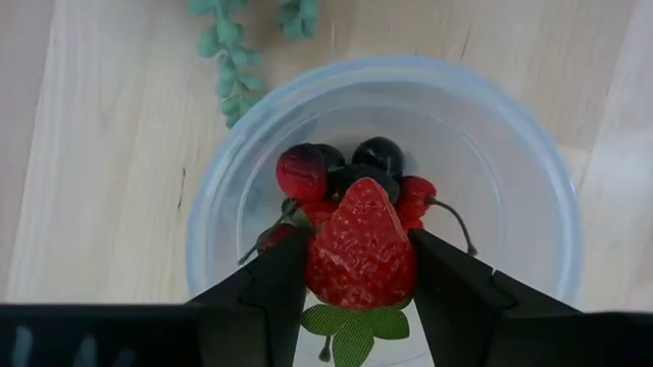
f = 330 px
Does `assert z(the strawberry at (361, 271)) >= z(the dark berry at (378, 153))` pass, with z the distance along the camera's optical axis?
no
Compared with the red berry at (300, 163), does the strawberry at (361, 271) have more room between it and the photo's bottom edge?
no
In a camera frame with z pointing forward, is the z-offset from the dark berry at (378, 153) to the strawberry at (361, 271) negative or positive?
negative
